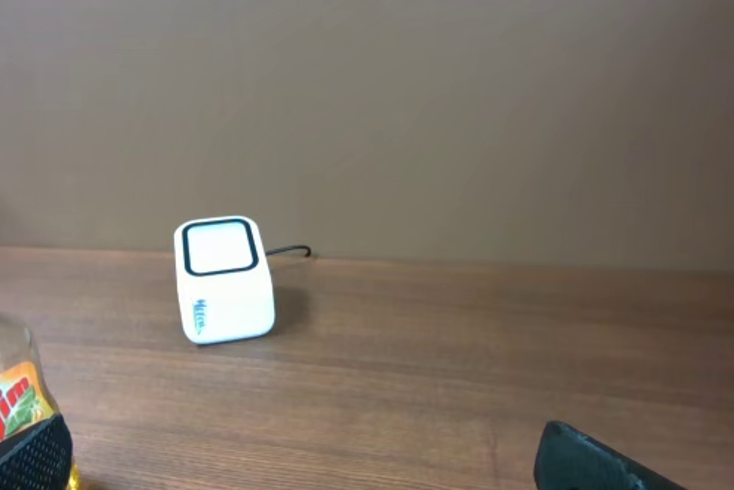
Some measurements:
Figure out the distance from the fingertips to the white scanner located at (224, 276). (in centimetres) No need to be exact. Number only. 38
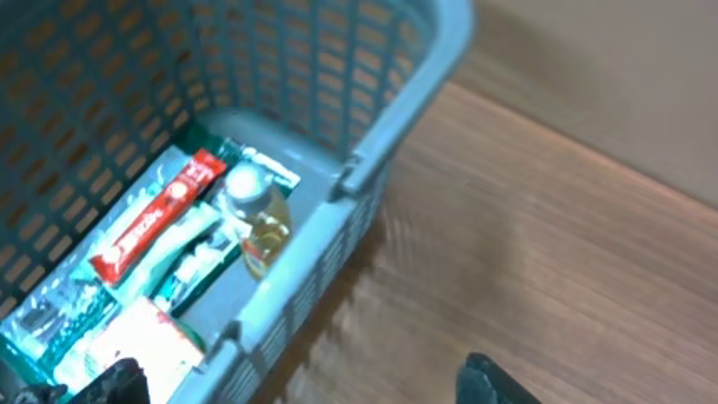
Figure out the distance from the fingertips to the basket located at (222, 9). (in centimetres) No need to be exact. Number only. 42
